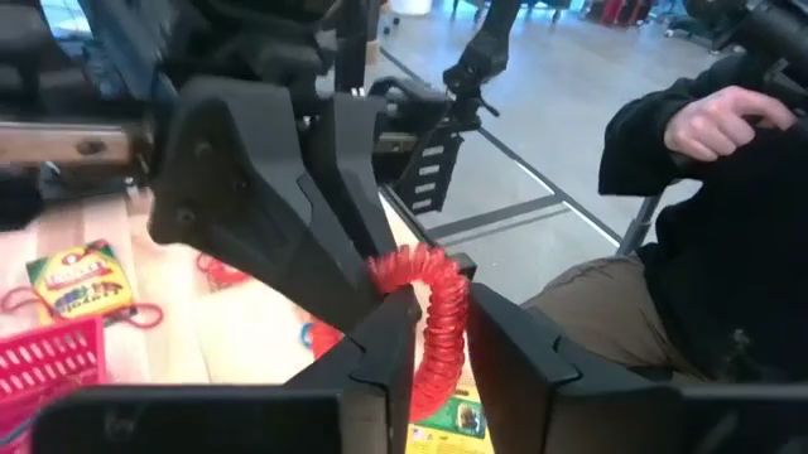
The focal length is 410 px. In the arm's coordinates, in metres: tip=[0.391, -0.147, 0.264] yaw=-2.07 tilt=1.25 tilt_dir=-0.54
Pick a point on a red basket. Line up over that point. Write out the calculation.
Red basket: pixel (52, 357)
Going straight down, the gripper lands at: (444, 302)
Error right in the picture ~ -0.275 m
Error up in the picture ~ 0.119 m, ignoring height (the point only appears below the landing spot because of the viewpoint)
Picture right, in the arm's axes = (cos(yaw), sin(yaw)) = (cos(-2.07), sin(-2.07)) = (-0.479, -0.878)
Picture up, in the arm's axes = (-sin(yaw), cos(yaw)) = (0.878, -0.479)
Move = error right * picture right + error up * picture up = -0.275 * (-0.479, -0.878) + 0.119 * (0.878, -0.479) = (0.236, 0.184) m
Target = tip + move = (0.391, -0.147) + (0.236, 0.184) = (0.627, 0.037) m
Length of the move = sqrt(0.236**2 + 0.184**2) = 0.299 m
Lined up before the move (within 0.02 m)? 0.299 >= 0.02, so no
